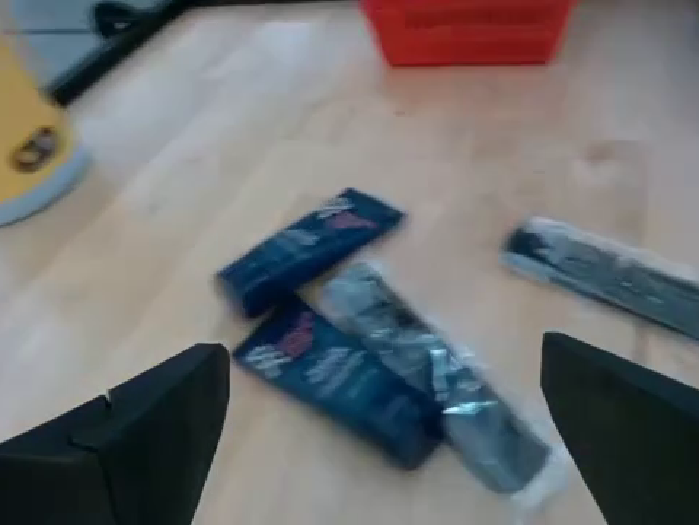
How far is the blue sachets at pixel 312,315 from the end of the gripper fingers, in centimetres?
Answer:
11.7
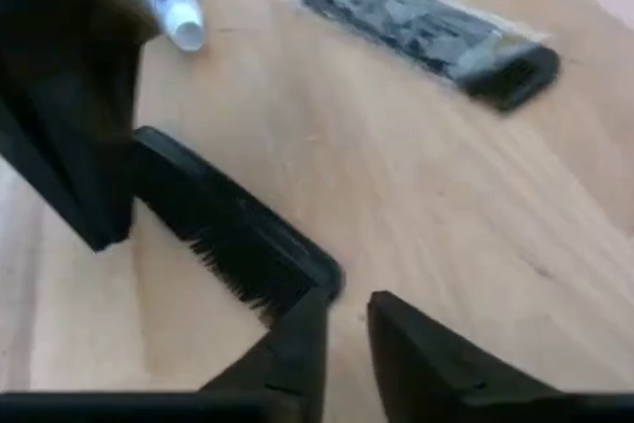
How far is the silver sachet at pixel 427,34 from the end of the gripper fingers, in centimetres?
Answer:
12.2
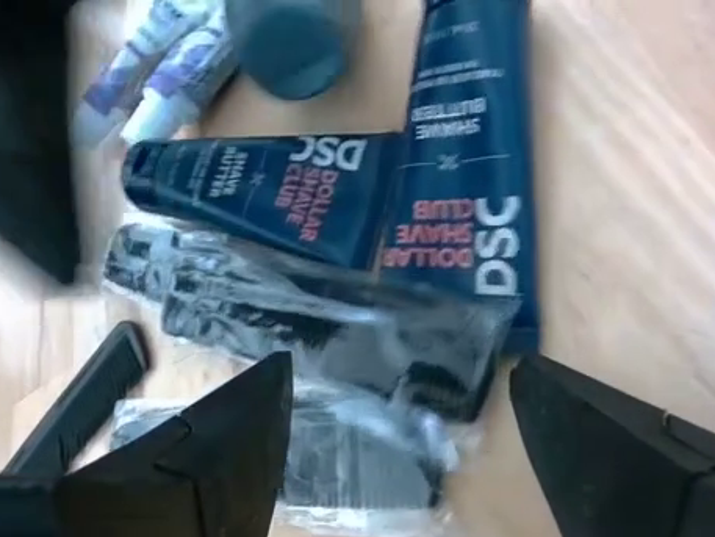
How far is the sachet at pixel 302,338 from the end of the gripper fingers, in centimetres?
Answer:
4.2
